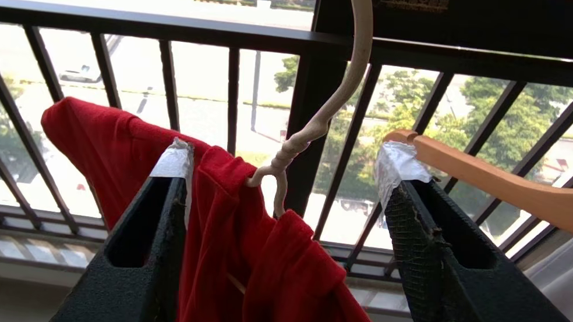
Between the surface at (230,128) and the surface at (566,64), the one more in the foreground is the surface at (566,64).
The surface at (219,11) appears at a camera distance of 24.6 inches.
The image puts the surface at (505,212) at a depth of 38.3 inches.
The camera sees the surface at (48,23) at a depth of 24.4 inches.
